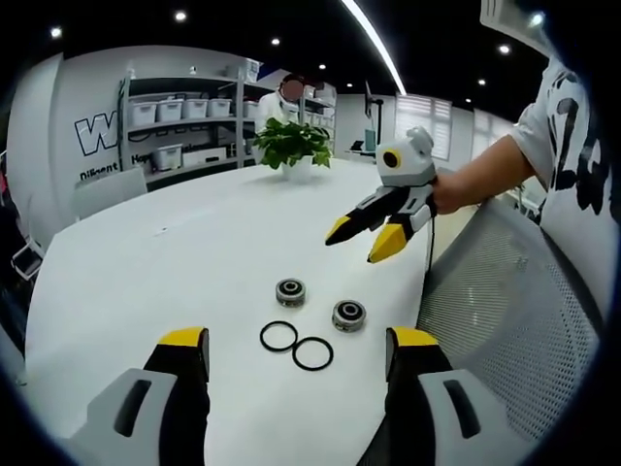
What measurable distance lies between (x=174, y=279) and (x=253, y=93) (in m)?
3.270

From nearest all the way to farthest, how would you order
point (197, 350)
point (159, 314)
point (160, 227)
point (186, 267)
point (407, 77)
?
1. point (197, 350)
2. point (159, 314)
3. point (186, 267)
4. point (160, 227)
5. point (407, 77)

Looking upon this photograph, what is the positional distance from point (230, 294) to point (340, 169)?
1256 mm

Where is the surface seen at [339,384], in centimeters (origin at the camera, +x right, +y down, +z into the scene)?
(3.4, 15.1, 16.8)

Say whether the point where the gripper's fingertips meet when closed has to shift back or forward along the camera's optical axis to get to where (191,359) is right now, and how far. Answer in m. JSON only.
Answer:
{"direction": "back", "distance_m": 0.046}

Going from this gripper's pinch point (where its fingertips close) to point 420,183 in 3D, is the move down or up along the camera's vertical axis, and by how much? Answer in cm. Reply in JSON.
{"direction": "up", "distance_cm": 12.7}

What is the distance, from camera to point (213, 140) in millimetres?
2571

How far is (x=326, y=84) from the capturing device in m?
3.840

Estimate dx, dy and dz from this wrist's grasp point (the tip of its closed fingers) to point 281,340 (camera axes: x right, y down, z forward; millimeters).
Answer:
(-32, 62, 103)

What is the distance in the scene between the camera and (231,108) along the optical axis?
2.218 meters

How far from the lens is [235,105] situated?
2148 millimetres

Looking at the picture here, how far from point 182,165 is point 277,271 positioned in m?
2.397

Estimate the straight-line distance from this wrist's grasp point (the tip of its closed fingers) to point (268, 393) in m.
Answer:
0.111

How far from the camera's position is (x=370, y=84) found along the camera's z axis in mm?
4295

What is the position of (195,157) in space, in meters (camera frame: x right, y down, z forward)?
(-1.370, -0.981, 2.148)

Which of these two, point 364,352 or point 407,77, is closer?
point 364,352

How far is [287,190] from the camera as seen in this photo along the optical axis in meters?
0.789

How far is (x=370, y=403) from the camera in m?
0.147

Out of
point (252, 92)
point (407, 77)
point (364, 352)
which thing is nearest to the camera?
point (364, 352)

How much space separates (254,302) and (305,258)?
0.136 metres

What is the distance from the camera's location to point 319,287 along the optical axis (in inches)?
11.99

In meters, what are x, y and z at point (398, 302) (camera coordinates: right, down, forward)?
(0.138, 0.098, 0.276)

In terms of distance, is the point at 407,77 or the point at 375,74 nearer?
the point at 407,77

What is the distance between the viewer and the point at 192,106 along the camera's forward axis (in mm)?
1623

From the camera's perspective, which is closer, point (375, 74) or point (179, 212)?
point (179, 212)

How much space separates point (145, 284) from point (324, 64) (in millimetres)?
4717

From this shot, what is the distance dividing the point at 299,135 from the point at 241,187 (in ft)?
1.108
